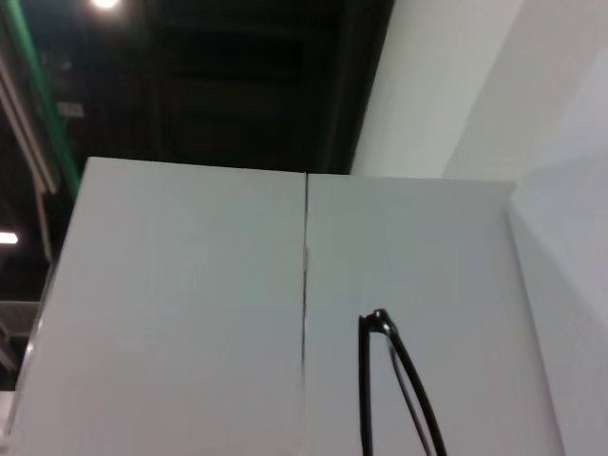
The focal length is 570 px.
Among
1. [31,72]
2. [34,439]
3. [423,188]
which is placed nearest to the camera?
[34,439]

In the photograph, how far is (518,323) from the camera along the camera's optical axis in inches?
38.65

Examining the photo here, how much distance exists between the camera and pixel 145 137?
16.662 ft

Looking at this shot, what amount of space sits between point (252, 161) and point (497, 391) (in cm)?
442.7

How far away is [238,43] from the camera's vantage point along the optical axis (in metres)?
4.409

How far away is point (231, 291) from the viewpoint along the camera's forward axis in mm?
946

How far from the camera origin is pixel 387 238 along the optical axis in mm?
1039

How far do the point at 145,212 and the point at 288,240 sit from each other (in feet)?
0.832

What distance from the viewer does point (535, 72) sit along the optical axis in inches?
42.49

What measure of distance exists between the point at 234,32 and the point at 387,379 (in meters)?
3.879

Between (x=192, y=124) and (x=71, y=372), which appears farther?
(x=192, y=124)

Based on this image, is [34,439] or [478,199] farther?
[478,199]

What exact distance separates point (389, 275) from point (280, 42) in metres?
3.765

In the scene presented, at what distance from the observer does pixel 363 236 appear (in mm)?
1035

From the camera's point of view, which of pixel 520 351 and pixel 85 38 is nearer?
pixel 520 351

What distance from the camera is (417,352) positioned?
0.931 m

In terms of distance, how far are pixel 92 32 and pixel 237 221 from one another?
12.895 ft

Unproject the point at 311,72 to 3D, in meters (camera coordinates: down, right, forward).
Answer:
(-1.248, 0.005, 4.588)

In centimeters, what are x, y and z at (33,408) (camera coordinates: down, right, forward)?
(25.3, -38.9, 81.6)

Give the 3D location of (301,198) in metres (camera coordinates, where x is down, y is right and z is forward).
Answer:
(-0.058, -0.016, 1.068)

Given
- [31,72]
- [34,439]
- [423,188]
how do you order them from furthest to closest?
[31,72]
[423,188]
[34,439]

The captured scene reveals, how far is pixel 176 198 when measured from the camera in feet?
3.390

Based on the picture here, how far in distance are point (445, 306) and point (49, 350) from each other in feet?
2.064
